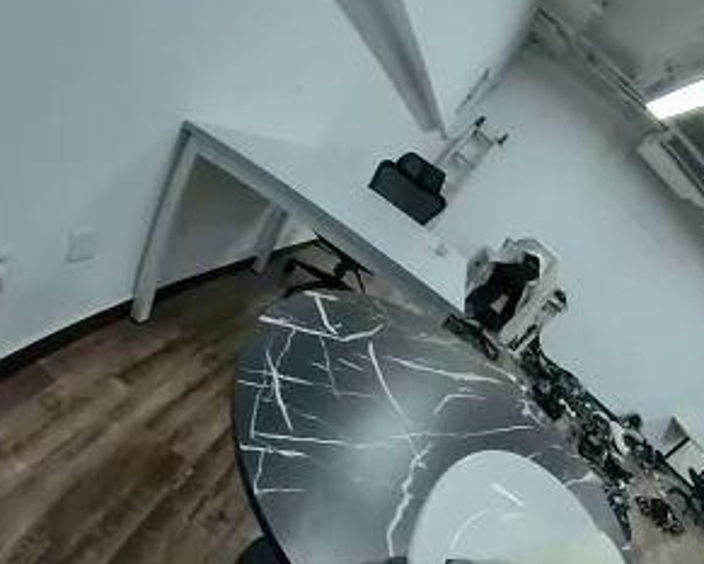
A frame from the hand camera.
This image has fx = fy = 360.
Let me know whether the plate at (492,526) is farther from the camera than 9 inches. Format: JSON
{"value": false}

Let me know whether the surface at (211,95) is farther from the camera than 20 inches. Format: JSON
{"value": true}

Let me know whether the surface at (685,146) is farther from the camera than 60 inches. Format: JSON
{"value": true}

